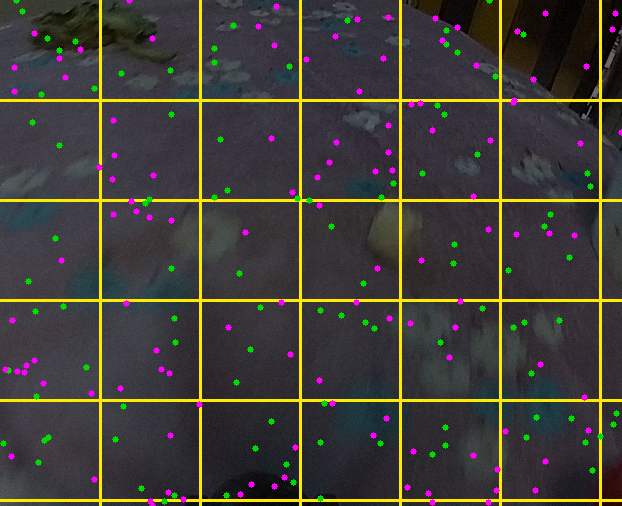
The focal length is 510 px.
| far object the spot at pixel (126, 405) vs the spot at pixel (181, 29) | spot at pixel (181, 29) |
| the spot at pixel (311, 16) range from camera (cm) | 50.2 |
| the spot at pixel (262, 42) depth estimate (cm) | 41.9 |
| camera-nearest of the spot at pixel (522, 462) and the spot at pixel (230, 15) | spot at pixel (522, 462) |
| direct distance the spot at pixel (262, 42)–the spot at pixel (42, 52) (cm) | 18.5 |
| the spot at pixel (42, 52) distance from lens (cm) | 37.2 |
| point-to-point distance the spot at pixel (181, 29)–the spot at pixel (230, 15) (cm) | 6.3 |
